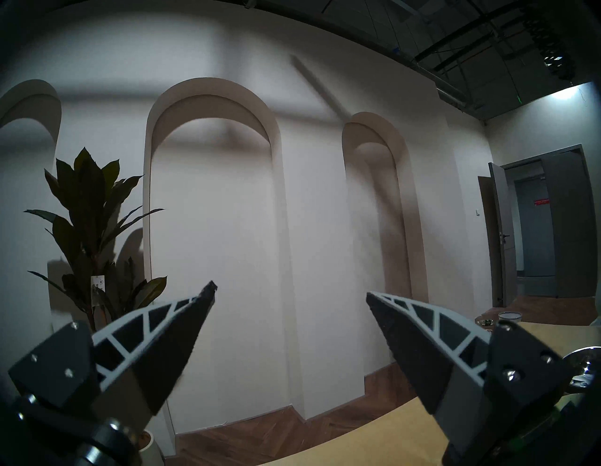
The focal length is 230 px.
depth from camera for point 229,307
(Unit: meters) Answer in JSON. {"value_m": 1.38}
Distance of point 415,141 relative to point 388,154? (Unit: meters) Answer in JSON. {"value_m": 0.29}
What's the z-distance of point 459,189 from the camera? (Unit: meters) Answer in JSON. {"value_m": 2.33}
